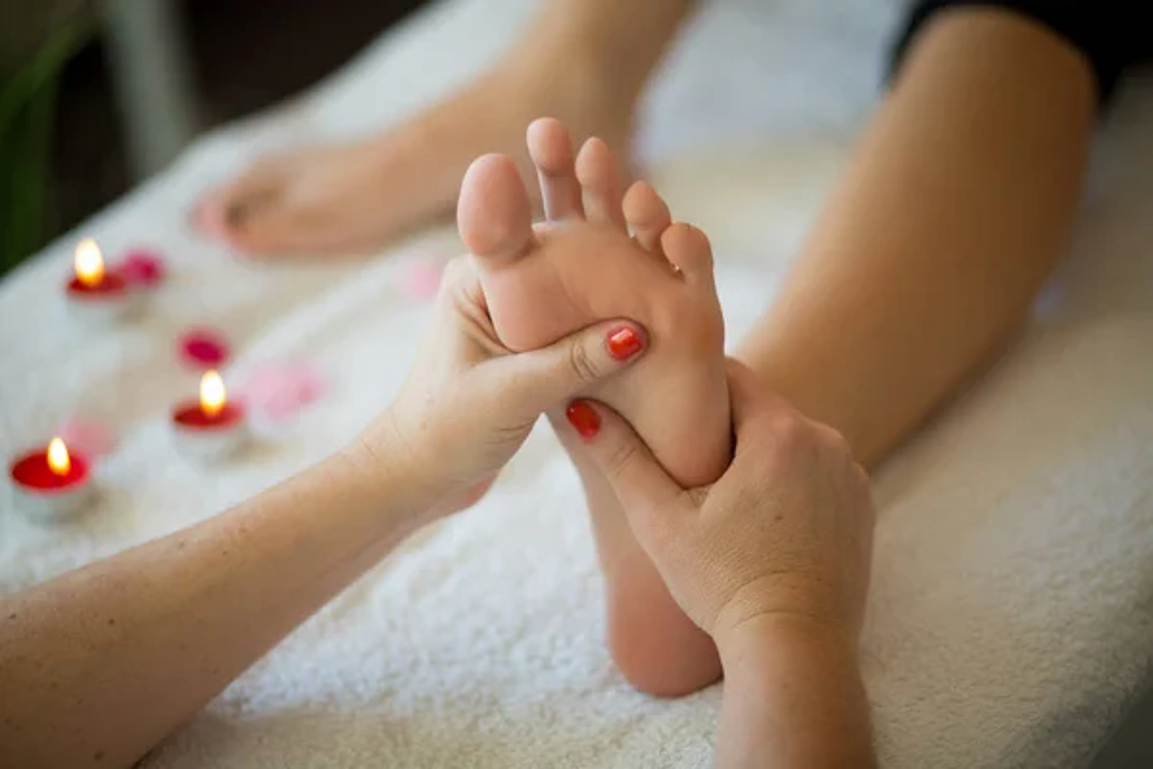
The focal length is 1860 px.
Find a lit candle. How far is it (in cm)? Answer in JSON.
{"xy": [210, 421], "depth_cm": 86.3}
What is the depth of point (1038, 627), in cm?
72.1
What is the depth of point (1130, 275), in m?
0.908
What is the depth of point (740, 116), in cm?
110.8
